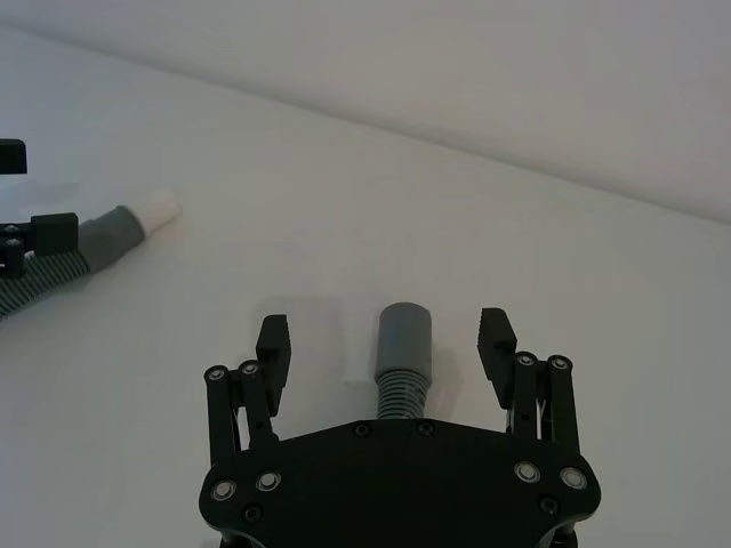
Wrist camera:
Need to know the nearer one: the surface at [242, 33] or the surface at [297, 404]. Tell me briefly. It's the surface at [297, 404].
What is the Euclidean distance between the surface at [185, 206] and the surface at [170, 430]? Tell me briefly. Roughly 17.1 cm.
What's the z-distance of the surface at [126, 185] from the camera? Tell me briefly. That's 34.3 cm.
